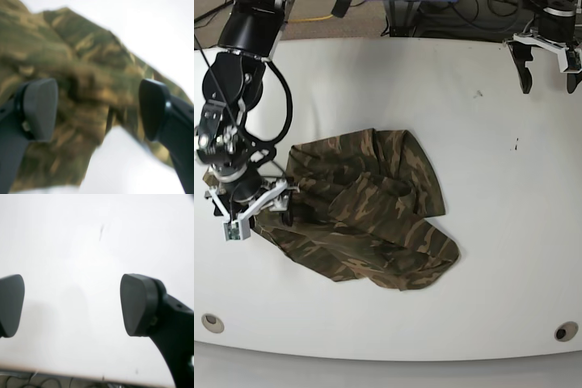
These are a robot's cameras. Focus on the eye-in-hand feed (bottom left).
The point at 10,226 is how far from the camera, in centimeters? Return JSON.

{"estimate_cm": 22.3}

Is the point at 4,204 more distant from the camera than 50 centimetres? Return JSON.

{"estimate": false}

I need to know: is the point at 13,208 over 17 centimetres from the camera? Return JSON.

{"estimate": true}

